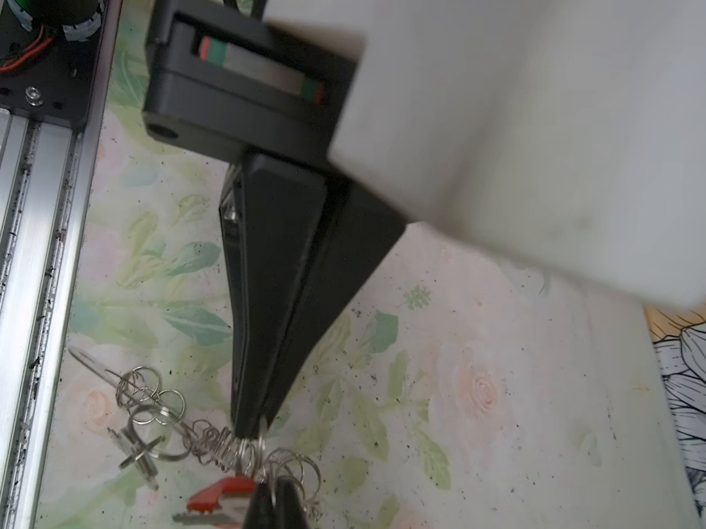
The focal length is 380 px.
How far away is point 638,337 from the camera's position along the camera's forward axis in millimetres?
599

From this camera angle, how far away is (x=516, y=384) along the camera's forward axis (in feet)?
1.458

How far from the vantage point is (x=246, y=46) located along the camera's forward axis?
9.0 centimetres

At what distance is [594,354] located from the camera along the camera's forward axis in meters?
0.535

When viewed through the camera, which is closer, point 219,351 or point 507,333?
point 219,351

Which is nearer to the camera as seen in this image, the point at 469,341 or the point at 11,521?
the point at 11,521

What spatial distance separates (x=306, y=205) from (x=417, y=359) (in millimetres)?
309

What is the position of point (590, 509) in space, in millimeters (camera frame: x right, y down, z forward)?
(242, 242, 448)

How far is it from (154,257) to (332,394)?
18.1 cm

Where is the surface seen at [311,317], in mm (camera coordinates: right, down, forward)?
(-13, 15, 109)

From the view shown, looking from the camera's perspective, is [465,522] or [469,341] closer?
[465,522]

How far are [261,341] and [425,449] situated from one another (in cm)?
29.7

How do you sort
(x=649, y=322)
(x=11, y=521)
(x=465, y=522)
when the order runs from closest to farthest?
(x=11, y=521) < (x=465, y=522) < (x=649, y=322)

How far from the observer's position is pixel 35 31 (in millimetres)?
256

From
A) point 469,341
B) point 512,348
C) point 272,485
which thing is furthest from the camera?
point 512,348

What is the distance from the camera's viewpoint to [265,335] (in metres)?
0.106

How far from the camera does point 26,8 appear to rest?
0.244 m

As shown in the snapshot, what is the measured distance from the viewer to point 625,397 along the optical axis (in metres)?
0.541

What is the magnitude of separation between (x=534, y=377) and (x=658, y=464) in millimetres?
211

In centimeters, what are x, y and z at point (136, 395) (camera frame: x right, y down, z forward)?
(-15.1, 8.6, 23.7)

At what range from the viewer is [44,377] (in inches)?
8.29

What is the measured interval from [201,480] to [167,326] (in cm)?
10.5

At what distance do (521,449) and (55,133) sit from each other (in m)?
0.506
